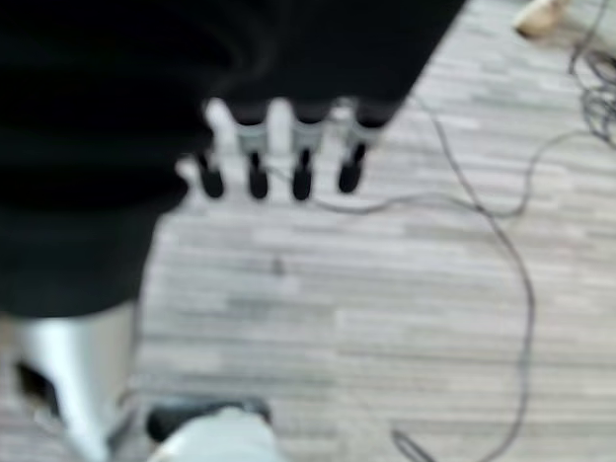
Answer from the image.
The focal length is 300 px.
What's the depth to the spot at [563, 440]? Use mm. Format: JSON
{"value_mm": 397}
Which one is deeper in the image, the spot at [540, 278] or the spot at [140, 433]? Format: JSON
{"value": "spot at [540, 278]"}
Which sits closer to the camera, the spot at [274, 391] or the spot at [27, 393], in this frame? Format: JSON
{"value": "spot at [27, 393]"}
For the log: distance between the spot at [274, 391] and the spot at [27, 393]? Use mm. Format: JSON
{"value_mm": 372}
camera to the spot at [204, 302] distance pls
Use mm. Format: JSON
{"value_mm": 420}
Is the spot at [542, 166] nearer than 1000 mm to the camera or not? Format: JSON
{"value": true}
